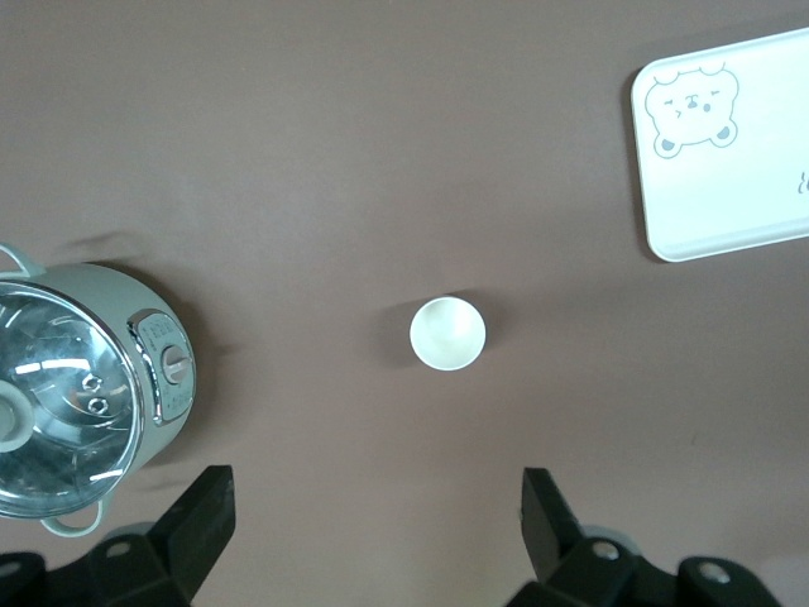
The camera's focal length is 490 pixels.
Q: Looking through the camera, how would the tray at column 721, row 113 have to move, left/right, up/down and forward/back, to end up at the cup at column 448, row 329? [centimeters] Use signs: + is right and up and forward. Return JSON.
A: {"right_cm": -30.4, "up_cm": -24.0, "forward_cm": 0.6}
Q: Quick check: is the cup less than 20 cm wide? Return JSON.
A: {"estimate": true}
